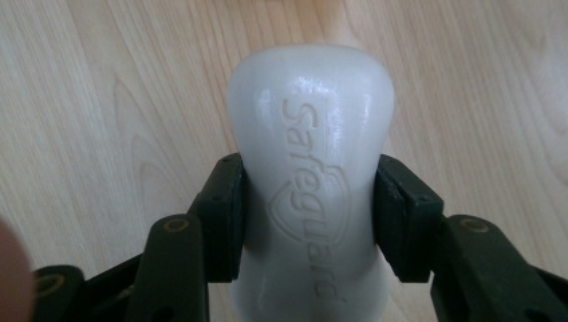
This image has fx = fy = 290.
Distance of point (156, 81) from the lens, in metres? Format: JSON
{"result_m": 0.154}
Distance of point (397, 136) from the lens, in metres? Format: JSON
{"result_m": 0.159}
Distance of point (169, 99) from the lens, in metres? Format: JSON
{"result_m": 0.155}
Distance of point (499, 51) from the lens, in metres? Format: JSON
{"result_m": 0.157}
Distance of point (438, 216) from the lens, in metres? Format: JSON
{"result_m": 0.069}
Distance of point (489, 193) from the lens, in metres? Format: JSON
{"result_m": 0.162}
